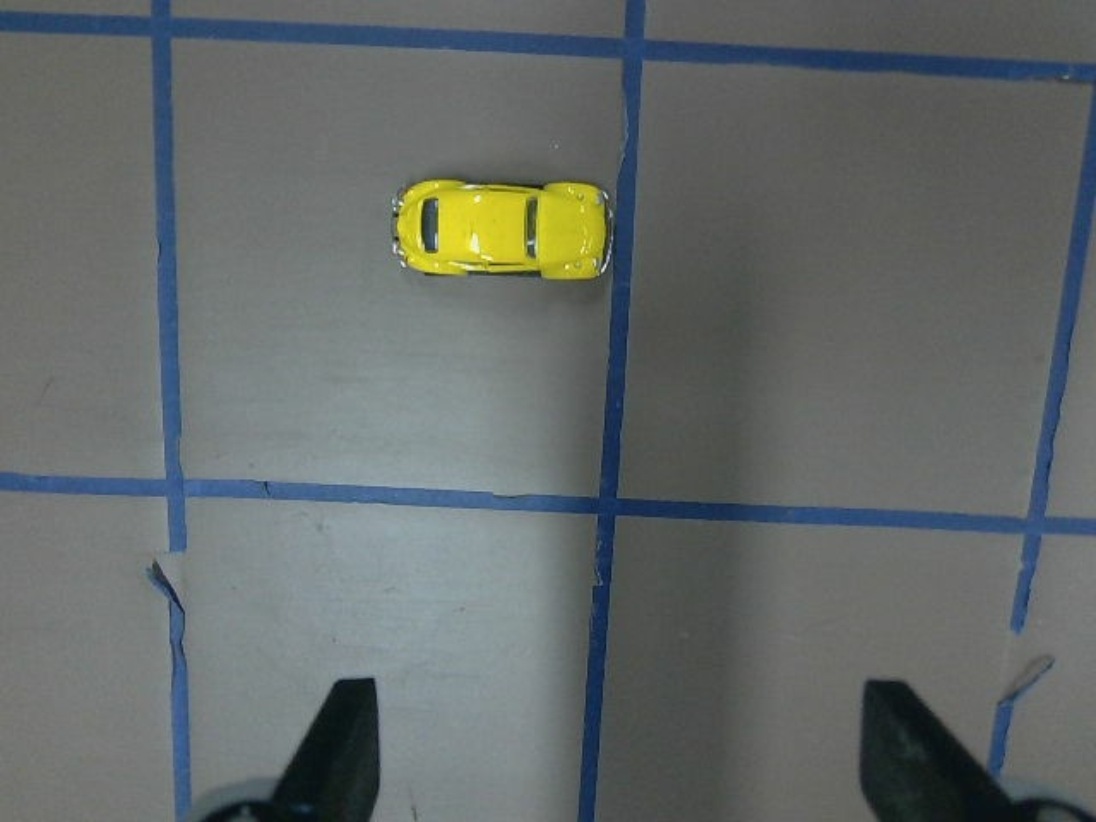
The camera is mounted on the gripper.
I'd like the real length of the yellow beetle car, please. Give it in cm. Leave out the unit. 11.0
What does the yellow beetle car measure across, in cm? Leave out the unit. 4.2
